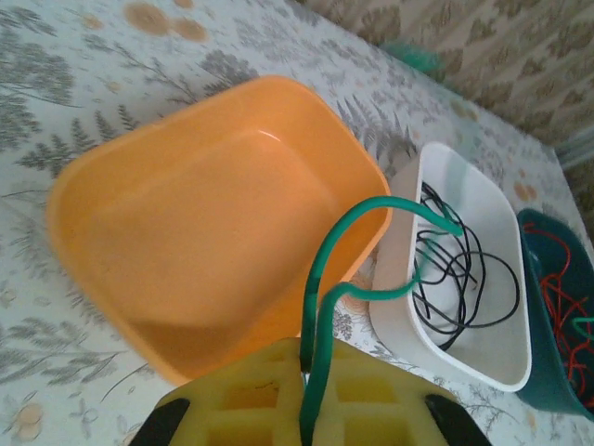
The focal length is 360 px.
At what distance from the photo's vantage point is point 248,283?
286 millimetres

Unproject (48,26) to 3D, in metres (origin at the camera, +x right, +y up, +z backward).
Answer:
(-0.201, 0.157, -0.286)

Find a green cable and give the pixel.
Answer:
(320, 269)

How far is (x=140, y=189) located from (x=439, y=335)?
31.9cm

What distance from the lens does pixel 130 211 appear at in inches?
10.21

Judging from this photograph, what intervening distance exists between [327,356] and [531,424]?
0.46 meters

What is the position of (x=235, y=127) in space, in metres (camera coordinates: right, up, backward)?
(-0.058, 0.085, -0.321)

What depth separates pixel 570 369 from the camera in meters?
0.45

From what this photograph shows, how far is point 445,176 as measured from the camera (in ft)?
1.44

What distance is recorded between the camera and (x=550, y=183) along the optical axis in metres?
0.71

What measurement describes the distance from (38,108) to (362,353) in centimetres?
29.1

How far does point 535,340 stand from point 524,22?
0.46 meters

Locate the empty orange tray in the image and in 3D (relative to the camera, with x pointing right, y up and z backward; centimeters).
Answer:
(213, 214), at (-7.0, 0.8, -29.4)

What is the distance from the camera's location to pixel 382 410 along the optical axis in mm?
60

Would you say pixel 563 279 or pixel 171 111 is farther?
pixel 563 279

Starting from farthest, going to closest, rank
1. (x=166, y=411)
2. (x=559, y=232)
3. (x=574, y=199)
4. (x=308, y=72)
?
1. (x=574, y=199)
2. (x=559, y=232)
3. (x=308, y=72)
4. (x=166, y=411)

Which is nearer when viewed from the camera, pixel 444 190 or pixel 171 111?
pixel 171 111

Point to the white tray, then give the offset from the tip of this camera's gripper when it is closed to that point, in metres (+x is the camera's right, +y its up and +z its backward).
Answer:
(388, 323), offset (0.074, -0.051, -0.215)

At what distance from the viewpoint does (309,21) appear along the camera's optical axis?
19.04 inches

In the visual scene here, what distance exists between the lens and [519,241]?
412mm
